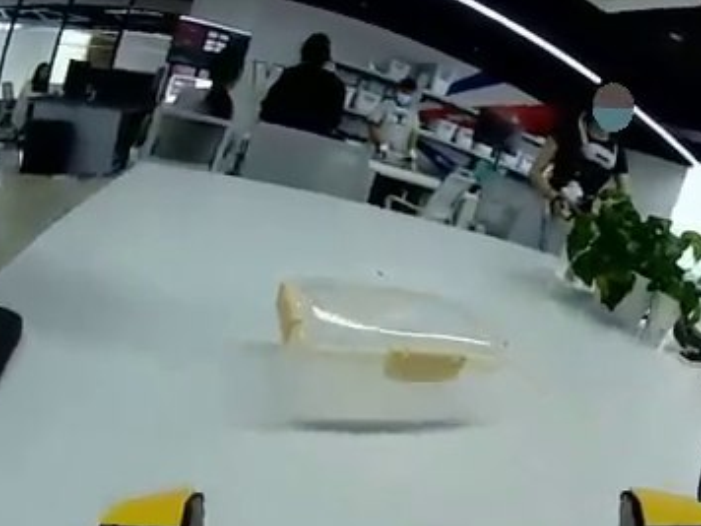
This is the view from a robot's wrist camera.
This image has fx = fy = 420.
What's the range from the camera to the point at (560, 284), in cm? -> about 100.4 centimetres
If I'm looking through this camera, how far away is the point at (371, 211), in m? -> about 1.163 metres
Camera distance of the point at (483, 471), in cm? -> about 27.0 centimetres
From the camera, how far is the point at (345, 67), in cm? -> about 503.0 centimetres
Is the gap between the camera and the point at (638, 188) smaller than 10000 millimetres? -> yes
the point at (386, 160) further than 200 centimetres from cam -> yes
